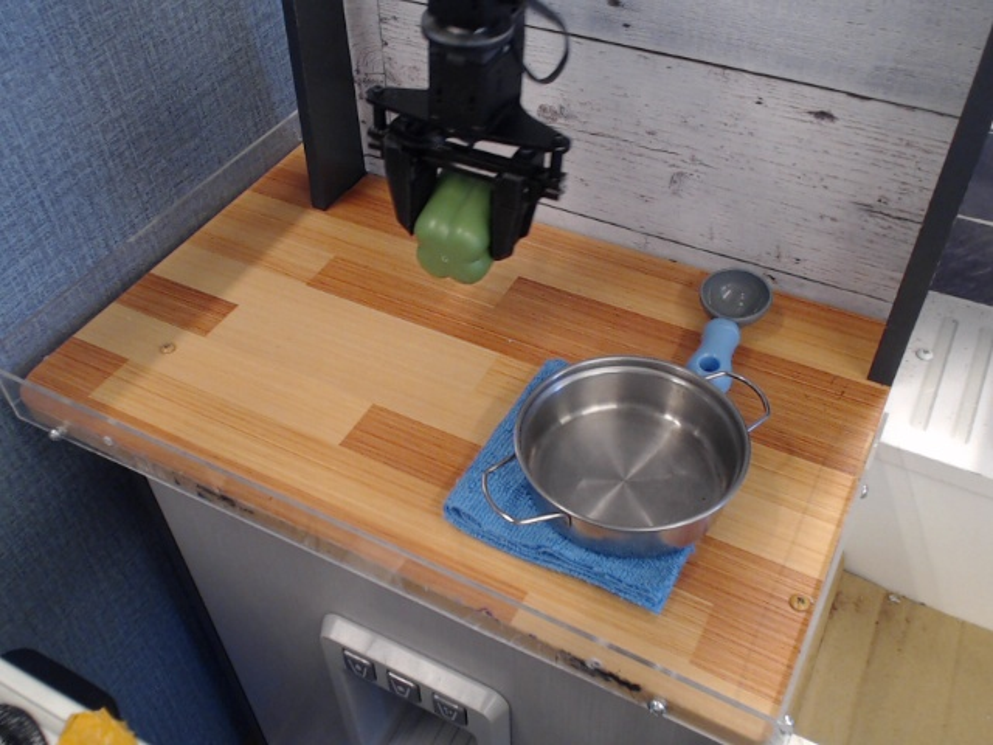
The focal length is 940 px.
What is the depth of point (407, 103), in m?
0.445
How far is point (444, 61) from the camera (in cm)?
41.1
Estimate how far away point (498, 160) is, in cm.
44.7
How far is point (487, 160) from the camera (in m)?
0.446
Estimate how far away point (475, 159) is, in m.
0.447
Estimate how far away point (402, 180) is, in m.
0.461
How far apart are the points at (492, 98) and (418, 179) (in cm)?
6.5
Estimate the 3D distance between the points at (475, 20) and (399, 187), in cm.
9.9
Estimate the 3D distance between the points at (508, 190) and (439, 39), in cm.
7.5
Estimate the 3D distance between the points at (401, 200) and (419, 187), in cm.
1.3
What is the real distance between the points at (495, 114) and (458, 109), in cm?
2.0
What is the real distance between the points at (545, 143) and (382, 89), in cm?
8.8
